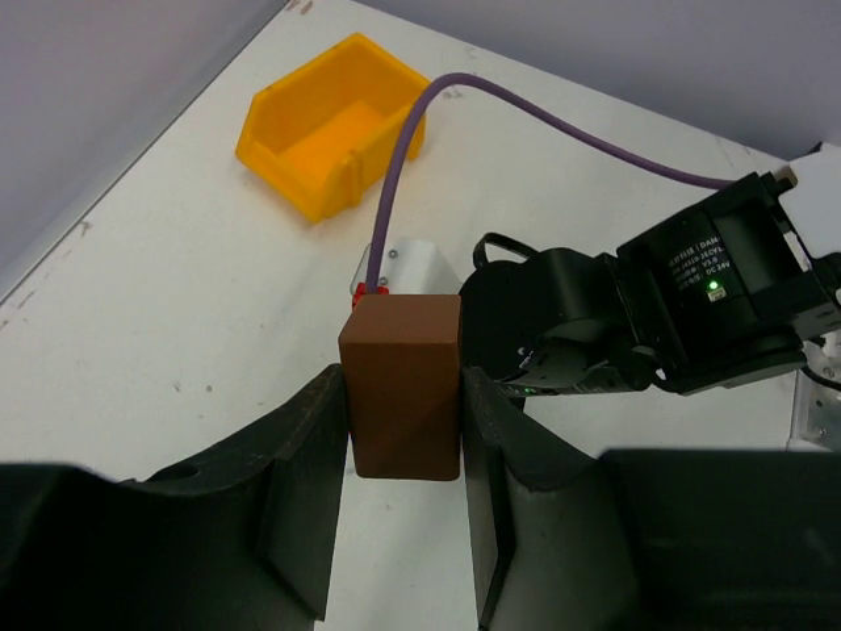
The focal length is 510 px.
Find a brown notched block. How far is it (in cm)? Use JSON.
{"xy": [398, 341], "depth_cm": 12.4}
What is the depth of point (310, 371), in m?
0.45
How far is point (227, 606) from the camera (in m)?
0.07
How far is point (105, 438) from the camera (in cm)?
41.3
